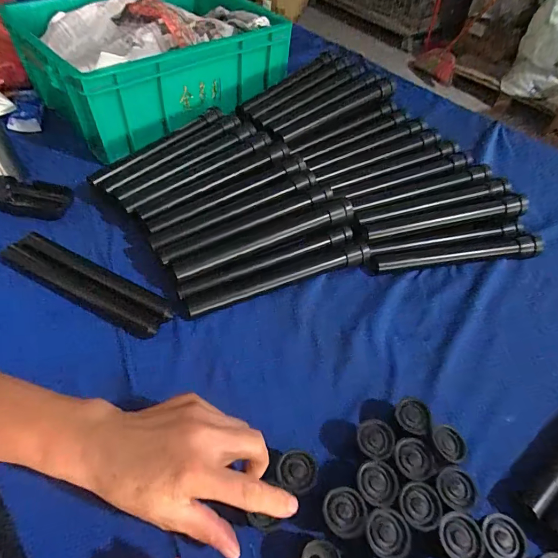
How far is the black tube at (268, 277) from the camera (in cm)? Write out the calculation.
Endpoints: (186, 306), (370, 248)
True size ≈ 24.6 cm
Apparent size = √((370 − 186)² + (306 − 248)²) = 193 px
Focal length ≈ 370 px
Depth = focal length × true size / apparent size = 370 × 24.6 / 193 = 47.2 cm
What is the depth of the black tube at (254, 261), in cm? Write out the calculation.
Endpoints: (177, 290), (351, 231)
True size ≈ 23.7 cm
Apparent size = √((351 − 177)² + (290 − 231)²) = 184 px
Depth = focal length × true size / apparent size = 370 × 23.7 / 184 = 47.7 cm
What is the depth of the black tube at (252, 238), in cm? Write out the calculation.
Endpoints: (174, 270), (351, 205)
True size ≈ 24.1 cm
Apparent size = √((351 − 174)² + (270 − 205)²) = 189 px
Depth = focal length × true size / apparent size = 370 × 24.1 / 189 = 47.2 cm
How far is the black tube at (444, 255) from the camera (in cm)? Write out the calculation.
Endpoints: (368, 262), (542, 243)
True size ≈ 24.2 cm
Apparent size = √((542 − 368)² + (262 − 243)²) = 175 px
Depth = focal length × true size / apparent size = 370 × 24.2 / 175 = 51.2 cm
